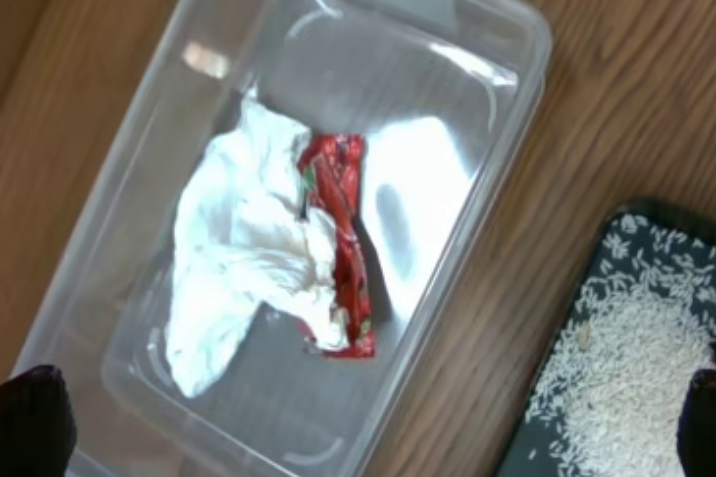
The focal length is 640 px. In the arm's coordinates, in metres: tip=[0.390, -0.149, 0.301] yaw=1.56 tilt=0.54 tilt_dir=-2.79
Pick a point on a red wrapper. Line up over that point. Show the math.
Red wrapper: at (328, 163)
Where the gripper would land: (477, 261)
Gap right in the picture ~ -0.090 m
Gap up in the picture ~ 0.060 m
Picture right, in the arm's axes = (cos(yaw), sin(yaw)) = (cos(1.56), sin(1.56)) = (0.011, 1.000)
Picture up, in the arm's axes = (-sin(yaw), cos(yaw)) = (-1.000, 0.011)
Move = gap right * picture right + gap up * picture up = -0.090 * (0.011, 1.000) + 0.060 * (-1.000, 0.011) = (-0.061, -0.089) m
New position = tip + move = (0.390, -0.149) + (-0.061, -0.089) = (0.329, -0.238) m
Length of the move = sqrt((-0.061)**2 + (-0.089)**2) = 0.108 m
Lined up already (within 0.02 m)? 0.108 >= 0.02, so no
